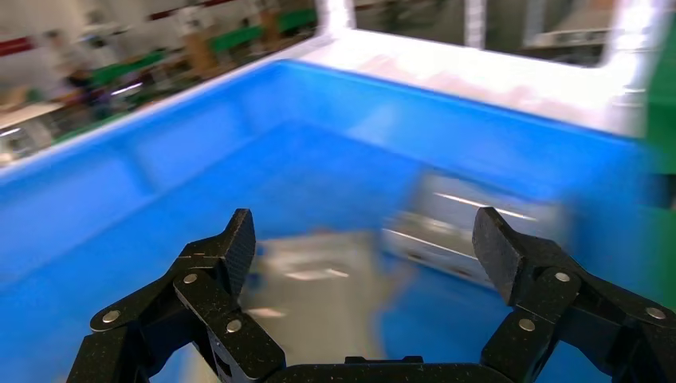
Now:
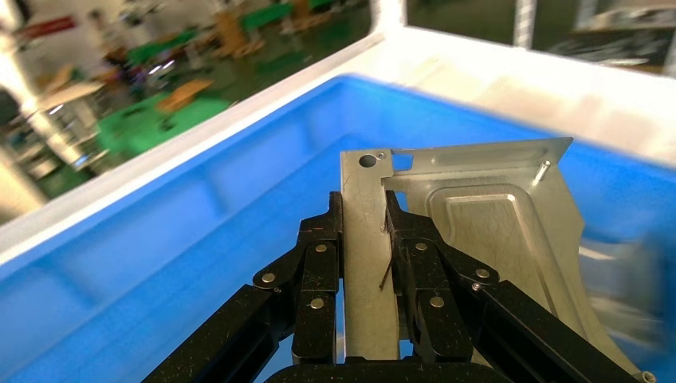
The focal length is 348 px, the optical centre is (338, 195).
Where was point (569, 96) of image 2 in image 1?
[511, 86]
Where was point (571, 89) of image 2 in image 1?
[513, 80]
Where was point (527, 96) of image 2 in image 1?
[472, 87]
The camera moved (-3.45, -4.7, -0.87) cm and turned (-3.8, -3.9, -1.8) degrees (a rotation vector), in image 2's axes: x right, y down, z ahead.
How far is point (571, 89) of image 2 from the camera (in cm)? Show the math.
Match in image 1: (513, 80)
Lens distortion: small
With the camera's turn undone = (513, 80) rotated by (3.8, 3.9, 1.8) degrees = (553, 55)
Disparity in y = 55 - 89 = -34 px
Pixels from centre = 55 - 195 = -140 px
Depth = (focal length * move down - pixels from centre * move ahead) / disparity = (348 * (-4.7) - (-140) * (-0.87)) / (-34) = (-1635.6 - 121.8) / (-34) = -1757.4 / (-34) = 51.7 cm
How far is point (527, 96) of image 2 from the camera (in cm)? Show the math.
Match in image 1: (472, 87)
Lens distortion: small
With the camera's turn undone = (472, 87) rotated by (3.8, 3.9, 1.8) degrees = (507, 62)
Disparity in y = 62 - 96 = -34 px
Pixels from centre = 62 - 195 = -133 px
Depth = (focal length * move down - pixels from centre * move ahead) / disparity = (348 * (-4.7) - (-133) * (-0.87)) / (-34) = (-1635.6 - 115.71) / (-34) = -1751.31 / (-34) = 51.5 cm
